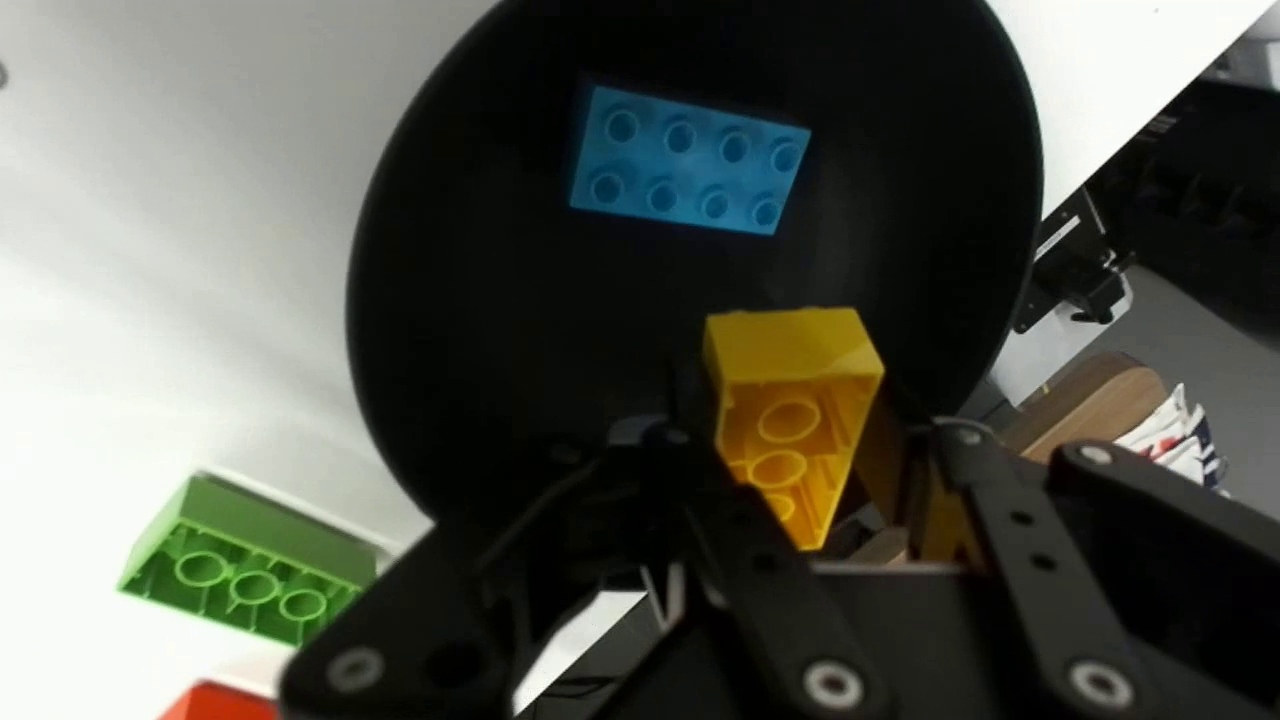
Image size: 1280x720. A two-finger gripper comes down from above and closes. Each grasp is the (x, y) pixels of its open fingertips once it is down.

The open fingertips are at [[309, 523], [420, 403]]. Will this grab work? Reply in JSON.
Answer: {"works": false, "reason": "finger_hits_object"}

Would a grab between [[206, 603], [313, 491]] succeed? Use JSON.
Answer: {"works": true}

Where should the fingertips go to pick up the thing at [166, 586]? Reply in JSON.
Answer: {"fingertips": [[165, 619], [332, 466]]}

